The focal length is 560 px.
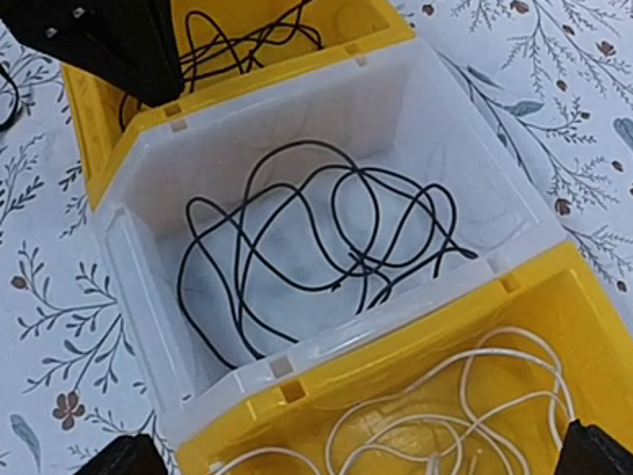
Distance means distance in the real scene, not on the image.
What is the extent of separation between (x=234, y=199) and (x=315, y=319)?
74 millimetres

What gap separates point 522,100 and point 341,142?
139mm

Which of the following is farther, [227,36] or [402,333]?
[227,36]

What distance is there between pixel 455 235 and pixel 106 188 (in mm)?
178

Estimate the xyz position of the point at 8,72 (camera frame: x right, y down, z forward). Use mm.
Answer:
(-223, -113, 347)

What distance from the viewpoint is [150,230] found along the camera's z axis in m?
0.274

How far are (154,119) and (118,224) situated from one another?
0.052 metres

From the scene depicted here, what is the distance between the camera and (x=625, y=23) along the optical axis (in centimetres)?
37.5

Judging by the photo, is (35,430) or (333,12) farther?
(333,12)

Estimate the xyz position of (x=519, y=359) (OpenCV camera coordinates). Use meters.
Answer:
(0.096, 0.060, 0.250)

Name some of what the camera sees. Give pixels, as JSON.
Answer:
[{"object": "white cable", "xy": [478, 448]}]

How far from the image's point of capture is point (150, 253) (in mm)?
249

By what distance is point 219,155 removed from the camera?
0.830 ft

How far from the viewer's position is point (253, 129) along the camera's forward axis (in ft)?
0.815

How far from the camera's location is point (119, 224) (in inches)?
9.69

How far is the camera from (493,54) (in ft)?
1.162

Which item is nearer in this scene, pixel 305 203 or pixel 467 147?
pixel 467 147

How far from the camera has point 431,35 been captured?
361 millimetres
